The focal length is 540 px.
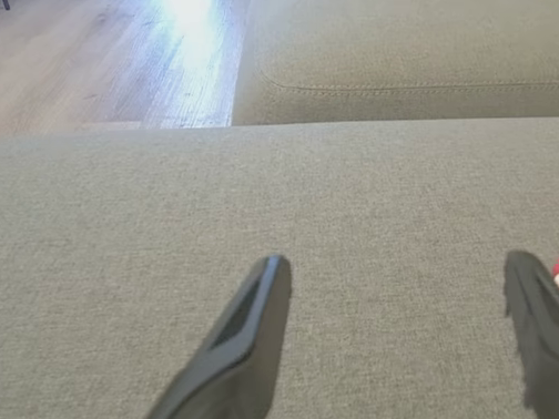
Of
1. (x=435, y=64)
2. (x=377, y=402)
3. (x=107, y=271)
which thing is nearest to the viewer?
(x=377, y=402)

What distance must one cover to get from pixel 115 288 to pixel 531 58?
51.1cm

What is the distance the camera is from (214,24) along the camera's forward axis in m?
1.929

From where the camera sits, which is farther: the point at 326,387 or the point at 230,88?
the point at 230,88

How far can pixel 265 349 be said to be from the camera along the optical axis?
0.088 m

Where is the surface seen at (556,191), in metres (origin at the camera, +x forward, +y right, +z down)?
(0.290, 0.159, -0.011)

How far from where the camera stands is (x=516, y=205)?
282 mm

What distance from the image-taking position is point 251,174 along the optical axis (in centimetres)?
34.3

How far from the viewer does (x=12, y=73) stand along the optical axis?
1592 mm

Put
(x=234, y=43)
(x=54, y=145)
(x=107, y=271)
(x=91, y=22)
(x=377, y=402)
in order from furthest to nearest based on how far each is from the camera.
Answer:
(x=91, y=22) → (x=234, y=43) → (x=54, y=145) → (x=107, y=271) → (x=377, y=402)

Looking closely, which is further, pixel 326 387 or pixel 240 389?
pixel 326 387

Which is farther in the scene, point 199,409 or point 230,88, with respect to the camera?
point 230,88

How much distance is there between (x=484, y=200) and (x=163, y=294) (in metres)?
0.173

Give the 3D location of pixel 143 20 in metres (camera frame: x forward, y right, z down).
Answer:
(1.975, -0.448, -0.642)

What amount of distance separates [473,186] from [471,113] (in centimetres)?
28.2

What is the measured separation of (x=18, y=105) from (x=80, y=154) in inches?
45.40

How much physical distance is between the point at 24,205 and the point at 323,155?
0.575 ft

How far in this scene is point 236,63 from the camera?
63.87 inches

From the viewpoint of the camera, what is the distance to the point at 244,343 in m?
0.084

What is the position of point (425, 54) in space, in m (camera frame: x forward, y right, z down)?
(0.581, 0.159, -0.171)

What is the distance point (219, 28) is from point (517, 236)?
1.769 m

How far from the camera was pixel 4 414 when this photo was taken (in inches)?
8.49

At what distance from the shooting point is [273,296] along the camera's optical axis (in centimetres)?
9.5
